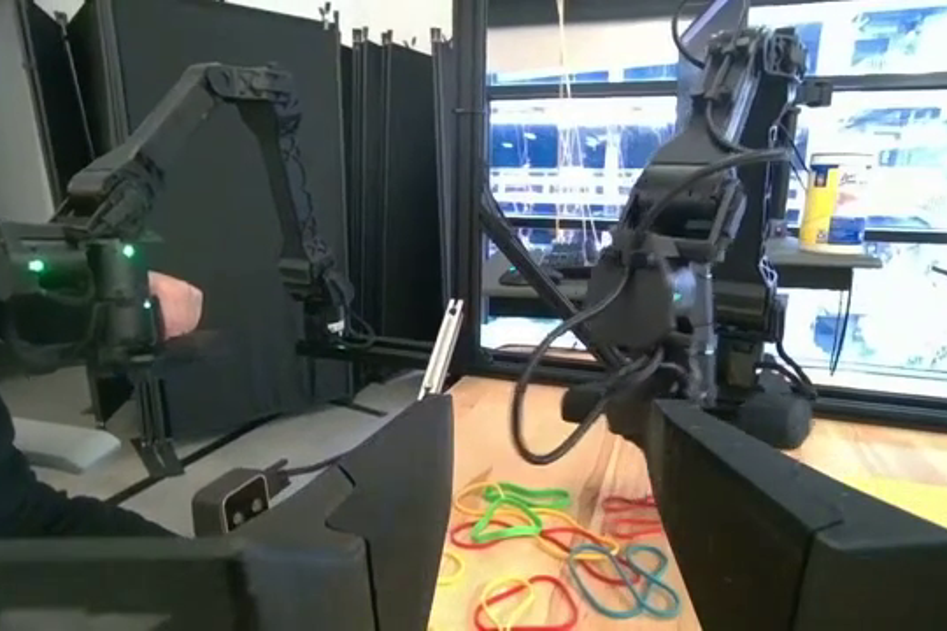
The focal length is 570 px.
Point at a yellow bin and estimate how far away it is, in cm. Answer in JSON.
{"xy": [833, 225], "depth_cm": 103.0}
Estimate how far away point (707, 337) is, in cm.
39.5
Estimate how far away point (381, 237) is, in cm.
255.0
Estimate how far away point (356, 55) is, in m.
2.35
